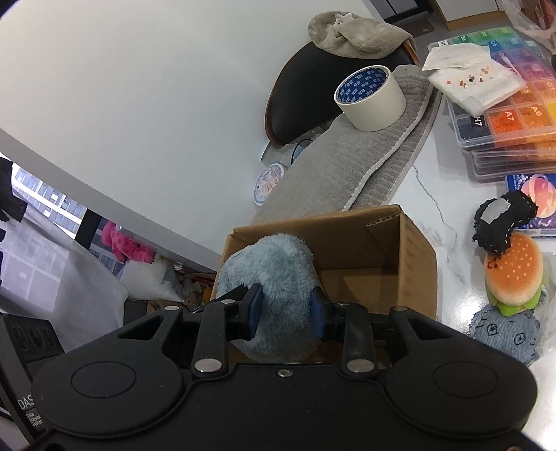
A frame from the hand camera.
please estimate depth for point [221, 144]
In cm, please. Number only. 68.7
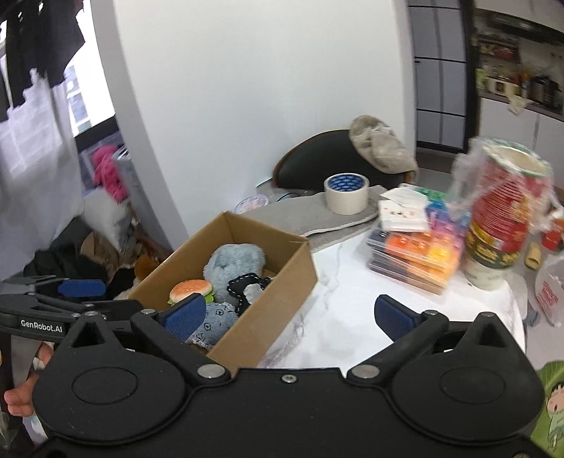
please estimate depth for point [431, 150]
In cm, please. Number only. 230.8
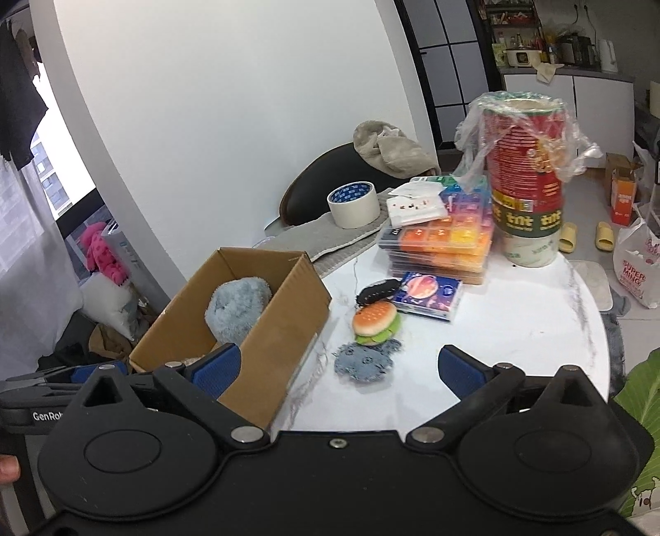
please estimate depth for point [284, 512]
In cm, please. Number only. 3.5
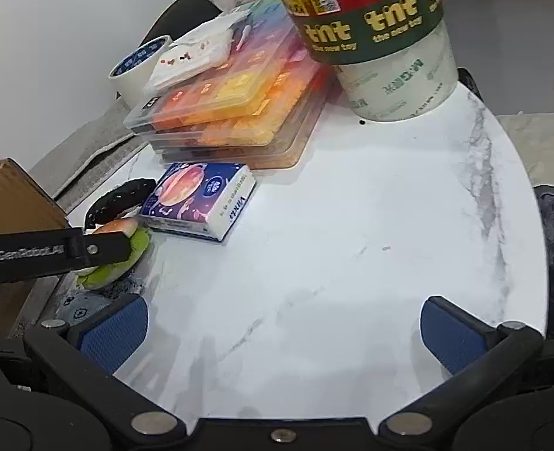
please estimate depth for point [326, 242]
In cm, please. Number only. 23.6
